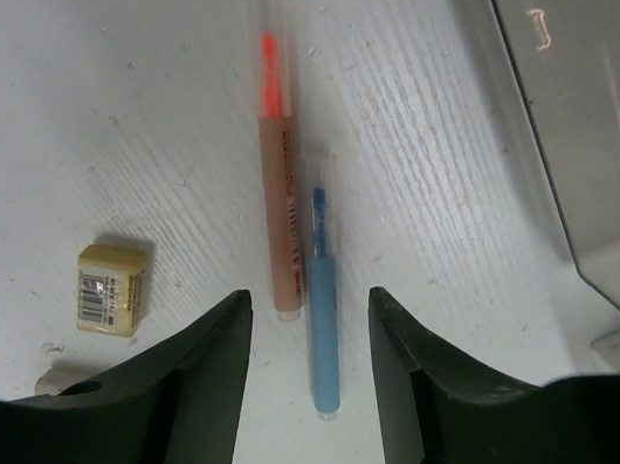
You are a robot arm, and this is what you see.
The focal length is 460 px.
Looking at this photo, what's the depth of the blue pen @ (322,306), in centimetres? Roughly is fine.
Depth: 19 cm.
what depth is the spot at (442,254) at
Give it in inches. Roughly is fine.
Somewhere near 7 in.
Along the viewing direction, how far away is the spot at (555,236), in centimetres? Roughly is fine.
The depth is 18 cm.
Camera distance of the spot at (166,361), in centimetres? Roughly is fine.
Its depth is about 9 cm.
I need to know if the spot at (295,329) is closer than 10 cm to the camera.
No
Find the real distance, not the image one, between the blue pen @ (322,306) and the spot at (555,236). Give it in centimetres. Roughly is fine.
It comes to 10 cm.
